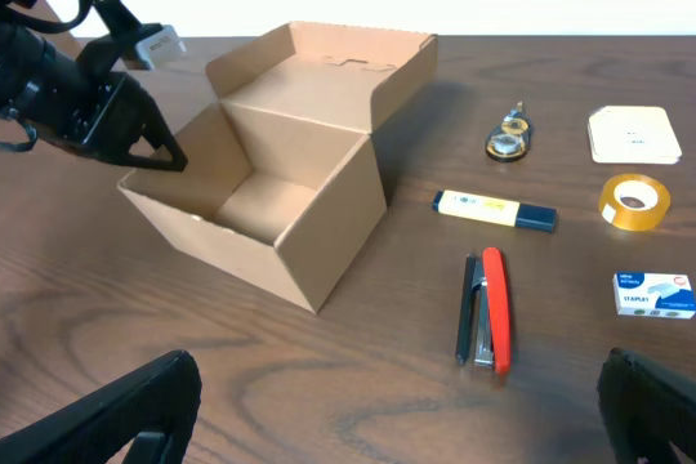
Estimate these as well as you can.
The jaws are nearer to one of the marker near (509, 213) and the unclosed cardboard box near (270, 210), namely the marker.
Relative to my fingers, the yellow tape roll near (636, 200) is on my right.
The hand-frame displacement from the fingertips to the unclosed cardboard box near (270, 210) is 139 millimetres left, 101 millimetres down and 357 millimetres forward.
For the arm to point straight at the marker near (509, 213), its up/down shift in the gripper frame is 76 millimetres down.
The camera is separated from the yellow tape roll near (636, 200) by 375 millimetres.
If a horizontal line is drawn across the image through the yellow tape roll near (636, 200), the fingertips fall below it.
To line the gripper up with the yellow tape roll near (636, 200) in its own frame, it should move 217 millimetres right and 60 millimetres down.
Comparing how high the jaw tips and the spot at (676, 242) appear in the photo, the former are lower.
